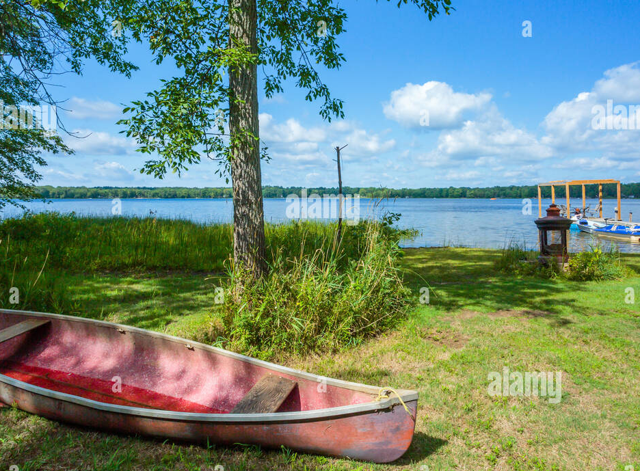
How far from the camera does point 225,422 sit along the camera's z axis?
2.91m

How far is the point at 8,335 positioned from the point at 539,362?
6.64 meters

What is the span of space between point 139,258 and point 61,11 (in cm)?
638

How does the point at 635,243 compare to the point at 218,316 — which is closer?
the point at 218,316

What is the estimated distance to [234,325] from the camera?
5.27 m

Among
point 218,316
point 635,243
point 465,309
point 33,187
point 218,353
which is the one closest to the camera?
point 218,353

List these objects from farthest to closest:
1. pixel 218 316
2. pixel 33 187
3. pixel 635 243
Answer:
pixel 635 243 → pixel 33 187 → pixel 218 316

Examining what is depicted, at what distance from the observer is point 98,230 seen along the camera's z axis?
12.7m

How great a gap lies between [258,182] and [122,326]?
8.80 ft

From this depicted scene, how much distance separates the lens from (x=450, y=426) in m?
3.53

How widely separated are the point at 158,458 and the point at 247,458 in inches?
29.1

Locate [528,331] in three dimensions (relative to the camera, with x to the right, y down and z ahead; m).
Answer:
(3.18, 1.48, 5.71)

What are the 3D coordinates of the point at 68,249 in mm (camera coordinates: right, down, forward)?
(-7125, 403, 10704)

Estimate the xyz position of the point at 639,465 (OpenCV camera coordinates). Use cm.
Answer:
(253, 182, 294)

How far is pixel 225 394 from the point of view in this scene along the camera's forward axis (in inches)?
156

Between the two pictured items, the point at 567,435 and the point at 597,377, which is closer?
the point at 567,435

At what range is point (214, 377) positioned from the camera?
13.5 feet

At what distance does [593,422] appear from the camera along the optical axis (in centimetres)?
354

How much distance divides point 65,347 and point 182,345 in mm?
1837

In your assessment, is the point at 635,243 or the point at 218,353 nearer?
the point at 218,353

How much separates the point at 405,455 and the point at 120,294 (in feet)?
21.6

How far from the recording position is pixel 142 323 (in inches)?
241

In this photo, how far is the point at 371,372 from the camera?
14.9ft
